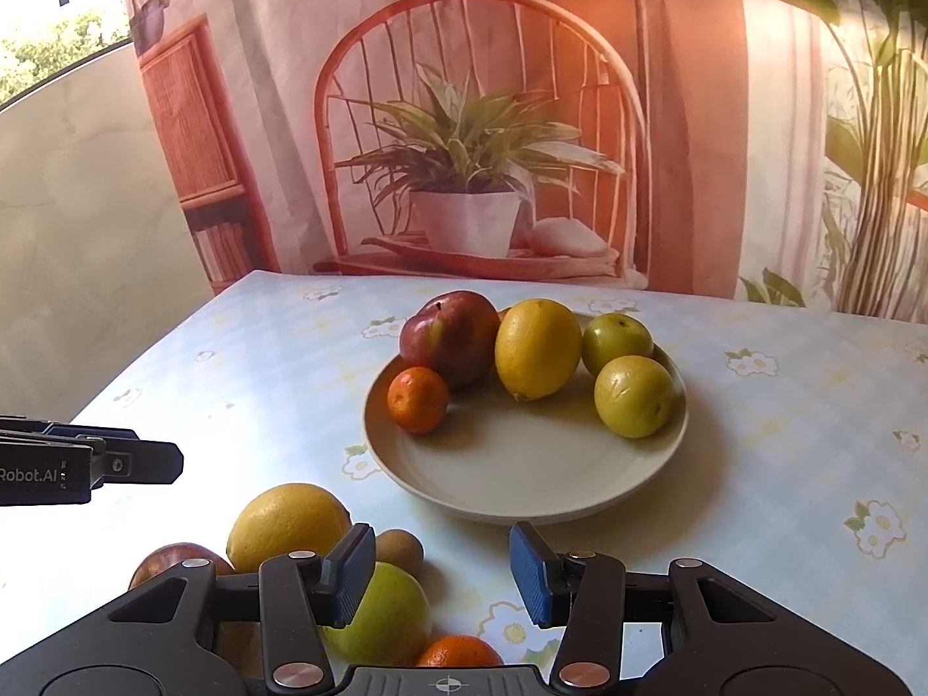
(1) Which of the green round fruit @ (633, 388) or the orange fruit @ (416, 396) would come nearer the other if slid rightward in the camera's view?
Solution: the orange fruit
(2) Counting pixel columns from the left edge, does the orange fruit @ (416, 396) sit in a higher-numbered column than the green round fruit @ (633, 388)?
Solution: no
